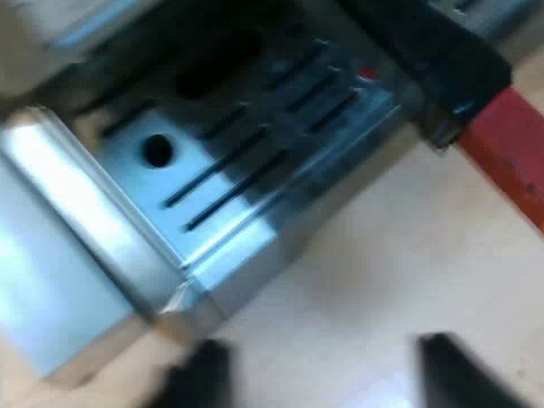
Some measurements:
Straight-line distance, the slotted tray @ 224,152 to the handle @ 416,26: 15.5 cm.
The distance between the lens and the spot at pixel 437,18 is 20.5 cm.
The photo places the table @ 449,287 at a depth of 37.4 cm.
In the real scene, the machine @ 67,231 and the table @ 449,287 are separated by 20.2 cm, point to point.
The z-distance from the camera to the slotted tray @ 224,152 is 34.1 cm.
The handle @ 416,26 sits 20.4 cm from the camera.
